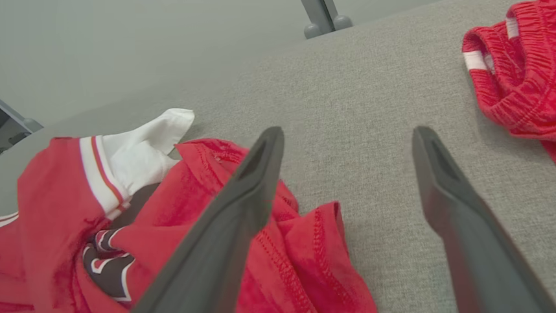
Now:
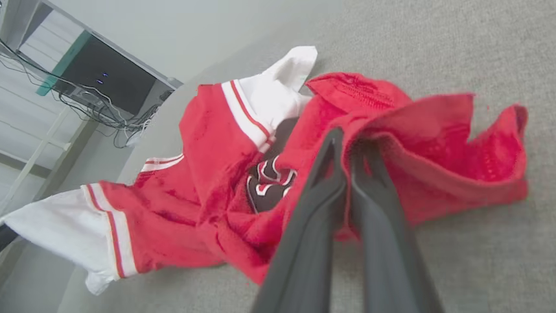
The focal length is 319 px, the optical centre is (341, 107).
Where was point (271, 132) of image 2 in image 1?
[125, 198]
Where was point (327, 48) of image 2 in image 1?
[209, 112]
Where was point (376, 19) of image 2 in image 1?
[260, 92]
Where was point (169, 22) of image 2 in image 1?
[42, 57]
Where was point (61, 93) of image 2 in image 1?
out of view
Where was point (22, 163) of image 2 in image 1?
out of view
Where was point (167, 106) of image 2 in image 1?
[13, 153]
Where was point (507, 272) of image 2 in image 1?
out of view
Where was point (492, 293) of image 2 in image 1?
out of view
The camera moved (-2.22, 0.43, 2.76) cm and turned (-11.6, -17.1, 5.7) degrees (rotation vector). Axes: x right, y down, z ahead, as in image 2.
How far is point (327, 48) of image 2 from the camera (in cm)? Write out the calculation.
Match in image 1: (209, 112)
Lens distortion: small
With the camera's turn undone = (209, 112) rotated by (11.6, 17.1, -5.7) degrees = (308, 56)
Disparity in x = 308 − 327 = -19 px
Pixels from centre = 308 − 341 = -33 px
Depth = (focal length × move right − pixels from centre × move ahead) / disparity = (319 × (-2.22) − (-33) × 2.76) / (-19) = (-708.18 − (-91.08)) / (-19) = -617.1 / (-19) = 32.5 cm
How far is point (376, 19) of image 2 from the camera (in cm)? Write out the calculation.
Match in image 1: (260, 92)
Lens distortion: small
With the camera's turn undone = (260, 92) rotated by (11.6, 17.1, -5.7) degrees = (352, 30)
Disparity in x = 352 − 376 = -24 px
Pixels from centre = 352 − 341 = 11 px
Depth = (focal length × move right − pixels from centre × move ahead) / disparity = (319 × (-2.22) − 11 × 2.76) / (-24) = (-708.18 − 30.36) / (-24) = -738.54 / (-24) = 30.8 cm
